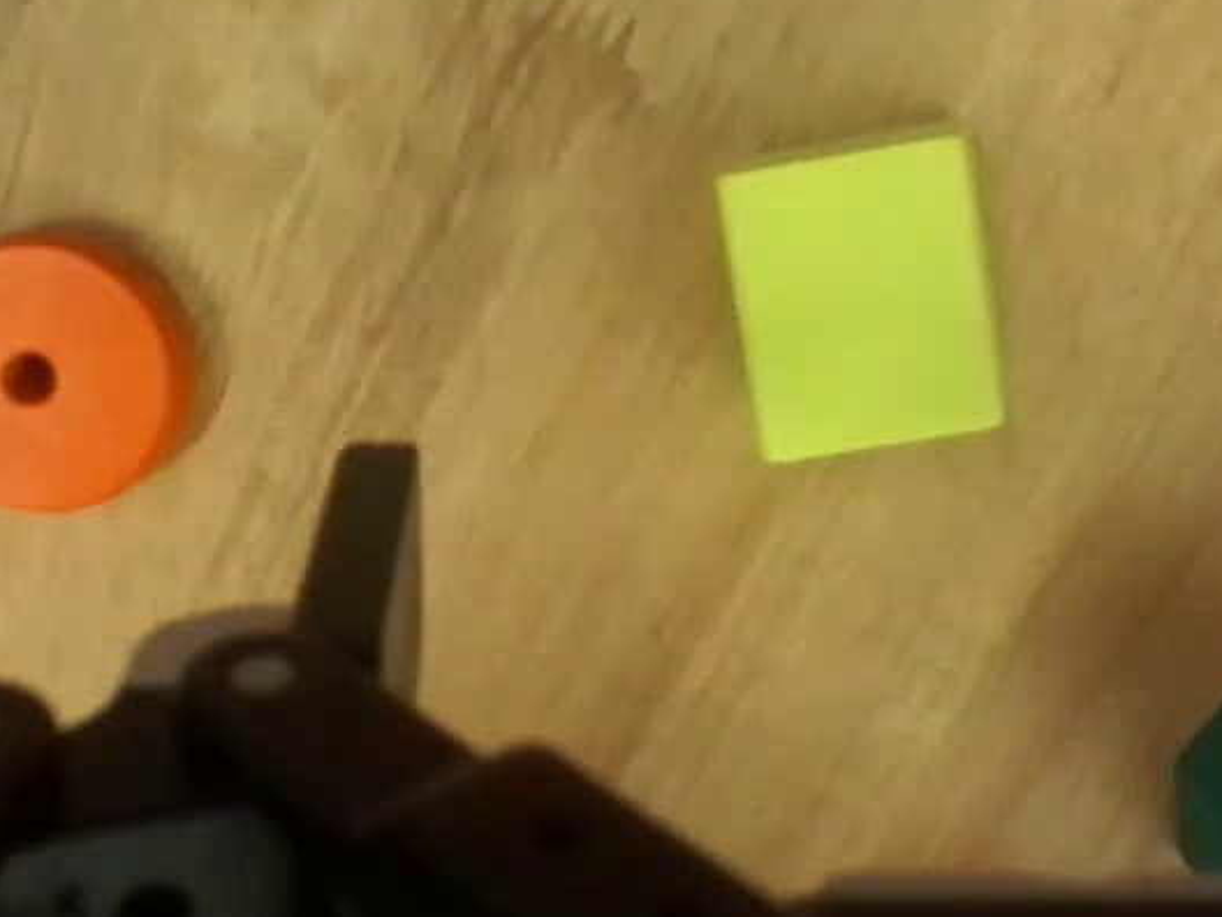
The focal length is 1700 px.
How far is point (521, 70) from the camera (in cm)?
21.9
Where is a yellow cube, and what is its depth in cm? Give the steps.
Location: (864, 297)
Edge pixels: (839, 149), (887, 447)
Span in pixels = √((887 - 839)² + (447 - 149)²) = 302 px
Real span ≈ 3.4 cm
Distance from the camera = focal length × real span / span in pixels = 1700 × 3.4 / 302 = 19.1 cm
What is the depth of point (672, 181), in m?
0.220
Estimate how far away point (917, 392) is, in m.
0.193
